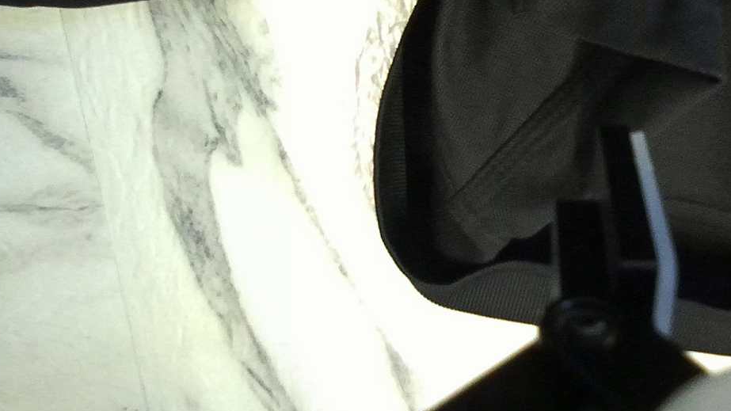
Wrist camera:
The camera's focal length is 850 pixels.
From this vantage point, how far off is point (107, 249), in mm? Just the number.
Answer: 323
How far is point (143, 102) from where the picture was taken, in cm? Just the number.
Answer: 29.1
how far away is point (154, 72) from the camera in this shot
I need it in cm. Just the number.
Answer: 28.5
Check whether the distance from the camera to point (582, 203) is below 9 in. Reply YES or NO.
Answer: YES
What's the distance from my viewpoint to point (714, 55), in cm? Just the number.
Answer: 18.9
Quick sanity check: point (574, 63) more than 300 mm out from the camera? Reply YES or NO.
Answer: NO
